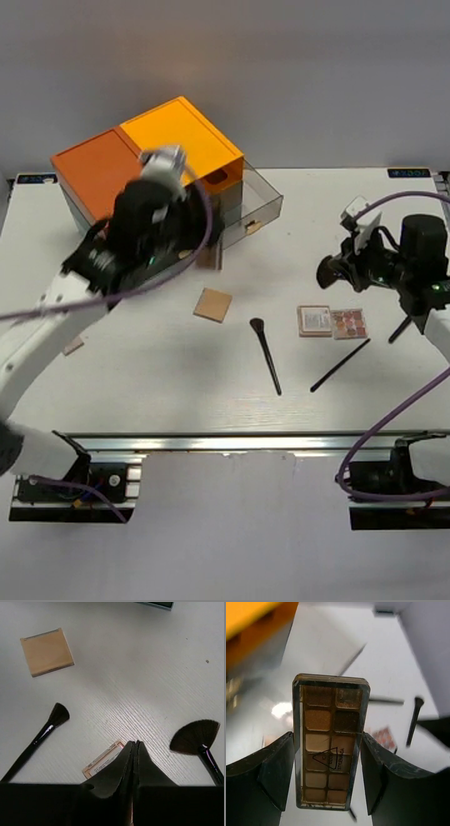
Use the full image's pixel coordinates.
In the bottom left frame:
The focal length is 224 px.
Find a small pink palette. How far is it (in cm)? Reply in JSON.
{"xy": [102, 760], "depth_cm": 32.5}
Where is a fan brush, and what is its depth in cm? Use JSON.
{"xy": [195, 737], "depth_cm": 33.9}
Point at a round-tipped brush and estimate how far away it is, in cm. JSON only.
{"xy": [47, 727], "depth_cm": 33.0}
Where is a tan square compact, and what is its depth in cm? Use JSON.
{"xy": [46, 652], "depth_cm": 35.5}
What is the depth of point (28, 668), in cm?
35.4
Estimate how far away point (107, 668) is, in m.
0.367
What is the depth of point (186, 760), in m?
0.342
